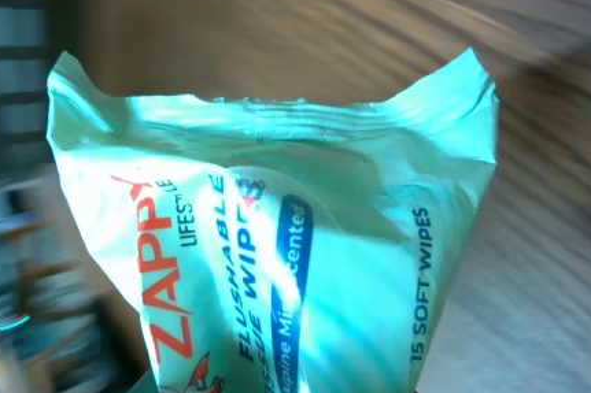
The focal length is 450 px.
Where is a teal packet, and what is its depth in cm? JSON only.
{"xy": [273, 214], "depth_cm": 6.3}
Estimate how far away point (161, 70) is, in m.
0.28
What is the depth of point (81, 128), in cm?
8.8
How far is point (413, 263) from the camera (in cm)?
6.3
